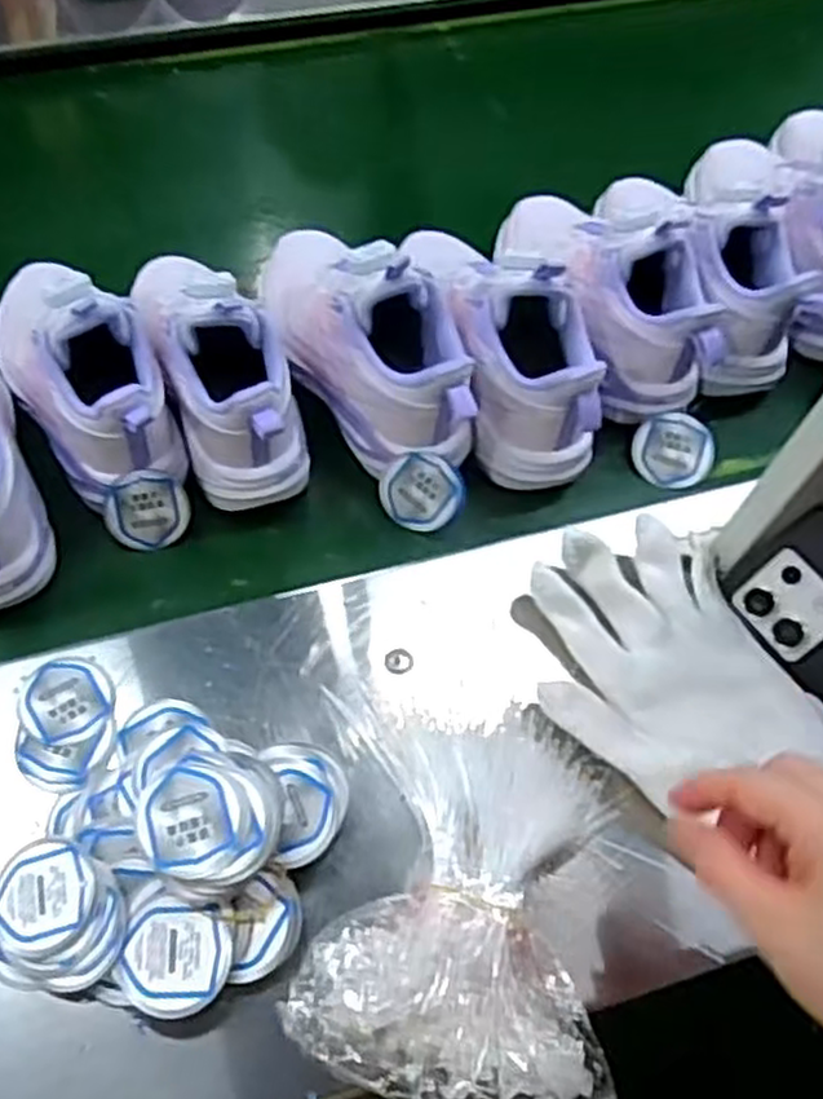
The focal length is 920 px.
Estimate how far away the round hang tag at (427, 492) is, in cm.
55.9
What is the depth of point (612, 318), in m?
0.565
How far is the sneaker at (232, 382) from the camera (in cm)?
55.7
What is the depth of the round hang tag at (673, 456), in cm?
59.5
